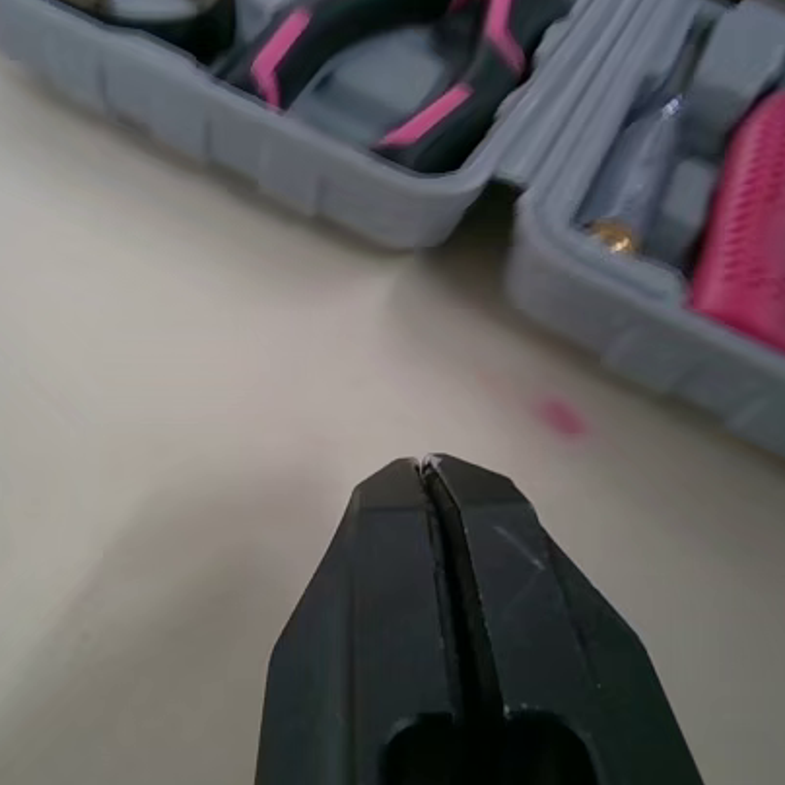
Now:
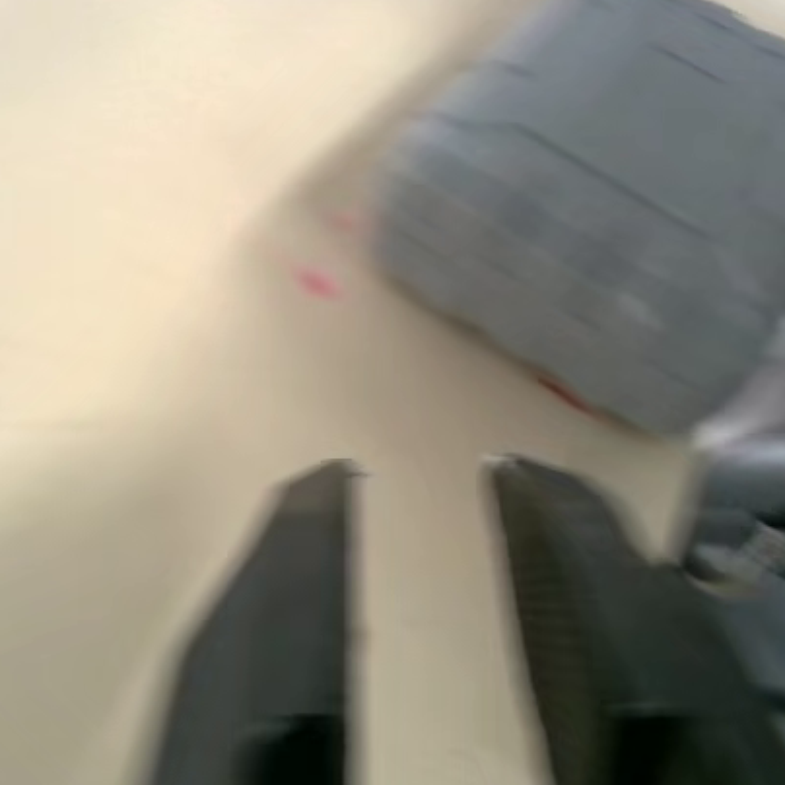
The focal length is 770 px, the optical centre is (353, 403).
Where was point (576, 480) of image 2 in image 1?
on the gripper
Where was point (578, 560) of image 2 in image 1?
on the gripper
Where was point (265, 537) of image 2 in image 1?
on the gripper
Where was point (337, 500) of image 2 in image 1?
on the gripper
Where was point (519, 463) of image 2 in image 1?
on the gripper
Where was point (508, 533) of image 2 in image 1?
on the gripper
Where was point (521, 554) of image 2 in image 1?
on the gripper
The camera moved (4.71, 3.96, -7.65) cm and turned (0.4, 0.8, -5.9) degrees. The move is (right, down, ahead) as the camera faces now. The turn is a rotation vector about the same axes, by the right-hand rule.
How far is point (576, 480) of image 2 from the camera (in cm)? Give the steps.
Same point in image 1: it moves with the camera, so can't triangulate
Estimated depth ≈ 8.7 cm
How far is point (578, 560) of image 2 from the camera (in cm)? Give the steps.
Same point in image 1: it moves with the camera, so can't triangulate
Estimated depth ≈ 6.9 cm
